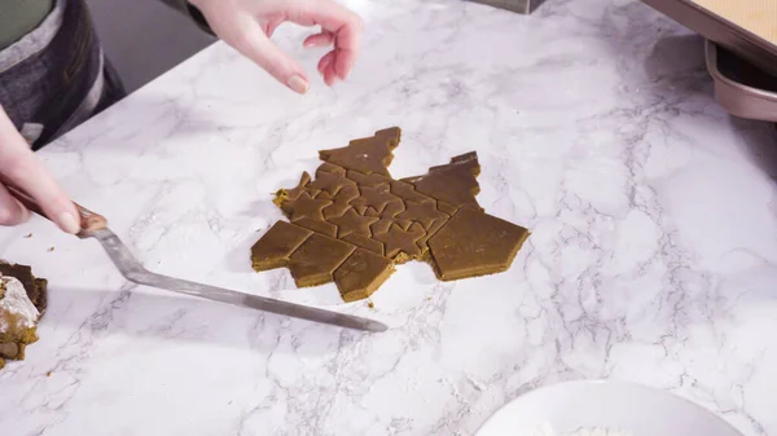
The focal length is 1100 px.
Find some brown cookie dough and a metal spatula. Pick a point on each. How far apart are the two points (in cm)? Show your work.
Brown cookie dough: pixel (383, 223), depth ≈ 78.0 cm
Metal spatula: pixel (191, 287), depth ≈ 73.4 cm
Gap across the image ≈ 13.6 cm
Depth gap = 78.0 - 73.4 = 4.6 cm
Total distance = √(gap across the image² + depth gap²) = √(13.6² + 4.6²) = 14.4 cm
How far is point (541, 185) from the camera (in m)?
0.802
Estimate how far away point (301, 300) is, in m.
0.744
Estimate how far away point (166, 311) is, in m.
0.742
